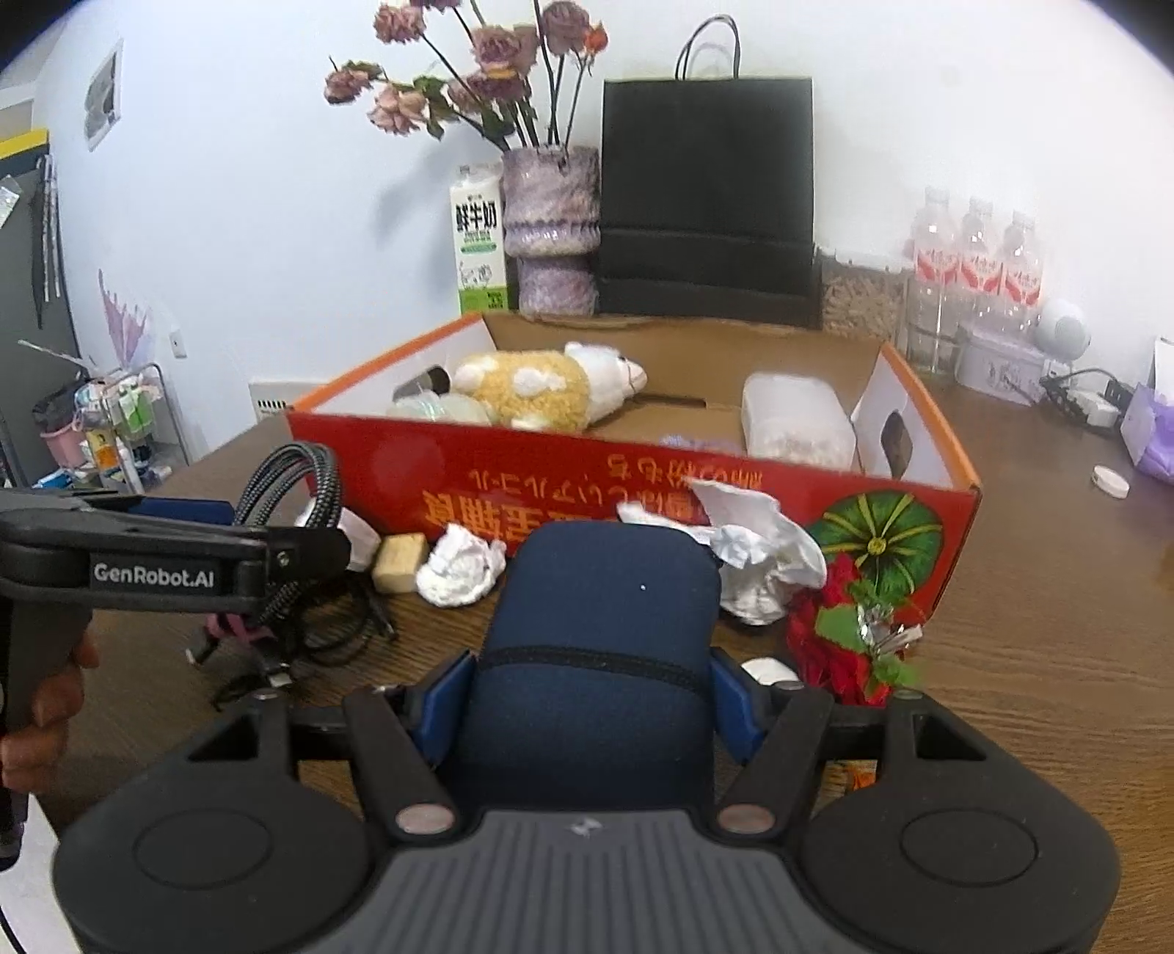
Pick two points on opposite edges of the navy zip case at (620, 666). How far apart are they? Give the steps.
Actual span ≈ 5.7 cm
Opposite edges: (477, 662), (711, 670)
Apparent span = √((711 - 477)² + (670 - 662)²) = 234 px
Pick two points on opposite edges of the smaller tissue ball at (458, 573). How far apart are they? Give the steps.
Actual span ≈ 3.6 cm
Opposite edges: (438, 607), (480, 537)
Apparent span = √((480 - 438)² + (607 - 537)²) = 82 px
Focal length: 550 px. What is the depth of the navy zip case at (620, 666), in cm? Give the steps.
Distance = focal length × actual span / apparent span = 550 × 5.7 / 234 = 13.4 cm
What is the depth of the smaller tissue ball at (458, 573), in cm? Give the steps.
Distance = focal length × actual span / apparent span = 550 × 3.6 / 82 = 24.1 cm
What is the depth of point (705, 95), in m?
0.461
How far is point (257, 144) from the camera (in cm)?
78.1
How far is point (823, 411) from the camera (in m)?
0.311
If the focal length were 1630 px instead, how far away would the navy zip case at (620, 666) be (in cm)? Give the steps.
Distance = focal length × actual span / apparent span = 1630 × 5.7 / 234 = 39.7 cm
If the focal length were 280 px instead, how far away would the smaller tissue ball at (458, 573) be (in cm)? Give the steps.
Distance = focal length × actual span / apparent span = 280 × 3.6 / 82 = 12.3 cm
